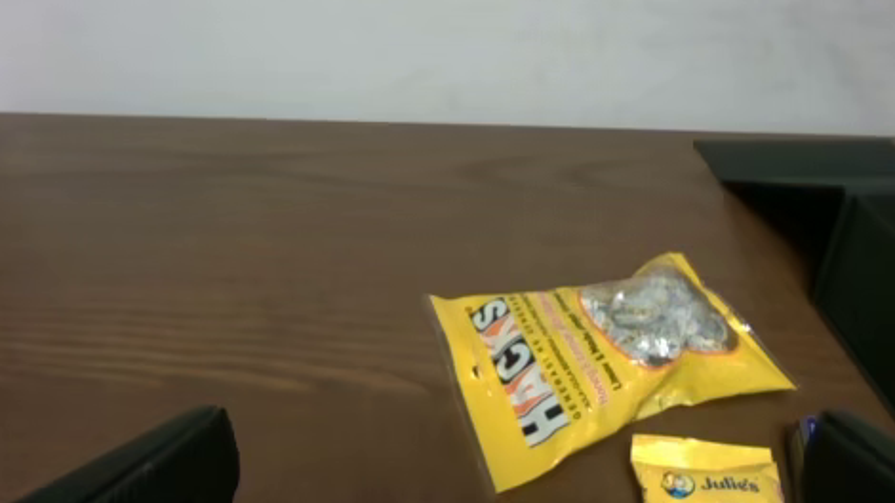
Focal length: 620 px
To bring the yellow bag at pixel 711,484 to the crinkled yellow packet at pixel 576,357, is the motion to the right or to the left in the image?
left

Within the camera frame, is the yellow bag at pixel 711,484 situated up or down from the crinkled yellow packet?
down

